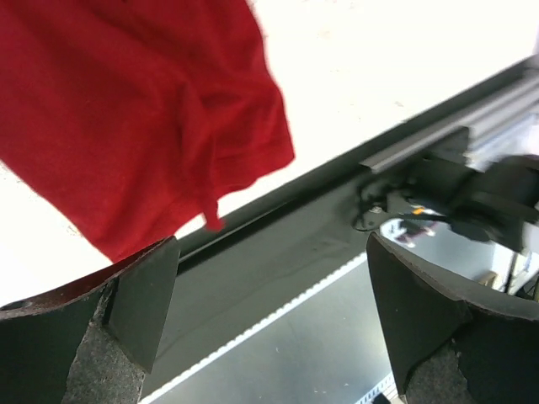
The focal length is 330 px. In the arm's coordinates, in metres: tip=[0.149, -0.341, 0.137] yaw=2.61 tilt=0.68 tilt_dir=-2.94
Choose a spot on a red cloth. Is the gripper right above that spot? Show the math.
Red cloth: at (143, 111)
Spot straight below the gripper: (187, 168)
Error right in the picture ≈ -0.023 m
Error up in the picture ≈ 0.043 m
Picture right, in the arm's axes = (cos(yaw), sin(yaw)) = (cos(2.61), sin(2.61)) = (-0.862, 0.507)
Picture up, in the arm's axes = (-sin(yaw), cos(yaw)) = (-0.507, -0.862)
Move = error right × picture right + error up × picture up = -0.023 × (-0.862, 0.507) + 0.043 × (-0.507, -0.862) = (-0.002, -0.049) m
New position = tip + move = (0.149, -0.341) + (-0.002, -0.049) = (0.147, -0.390) m
Distance to move = √((-0.002)² + (-0.049)²) = 0.049 m
Lined up (within 0.02 m)? 0.049 ≥ 0.02, so no
